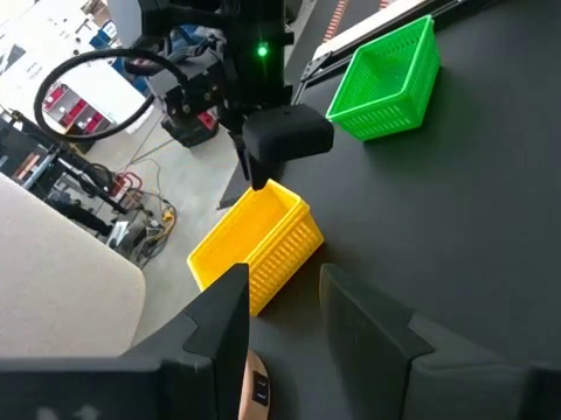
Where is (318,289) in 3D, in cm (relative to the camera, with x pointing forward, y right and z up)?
(46.0, 4.5, -9.6)

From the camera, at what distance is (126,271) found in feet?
1.020

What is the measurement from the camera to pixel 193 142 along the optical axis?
13.279 feet

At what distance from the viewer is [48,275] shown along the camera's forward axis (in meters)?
0.237

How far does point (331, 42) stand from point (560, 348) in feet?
2.514

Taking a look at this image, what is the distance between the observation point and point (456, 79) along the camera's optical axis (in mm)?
522

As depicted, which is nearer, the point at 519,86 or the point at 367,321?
the point at 367,321

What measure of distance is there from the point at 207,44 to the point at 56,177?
379.7 centimetres

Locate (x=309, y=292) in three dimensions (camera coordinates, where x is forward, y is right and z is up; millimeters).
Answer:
(466, 34, -101)

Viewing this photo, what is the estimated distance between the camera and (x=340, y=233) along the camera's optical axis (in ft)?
1.581

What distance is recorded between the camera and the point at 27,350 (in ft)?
0.688

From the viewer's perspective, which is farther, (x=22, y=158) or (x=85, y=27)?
(x=85, y=27)

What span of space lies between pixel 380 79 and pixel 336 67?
0.178 meters

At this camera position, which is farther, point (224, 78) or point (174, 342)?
point (224, 78)

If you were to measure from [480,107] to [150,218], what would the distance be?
3.332 metres

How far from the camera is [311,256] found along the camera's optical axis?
0.492 m

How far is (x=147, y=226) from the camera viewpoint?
11.105 ft

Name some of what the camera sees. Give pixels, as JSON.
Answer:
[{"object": "yellow basket", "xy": [254, 244]}]
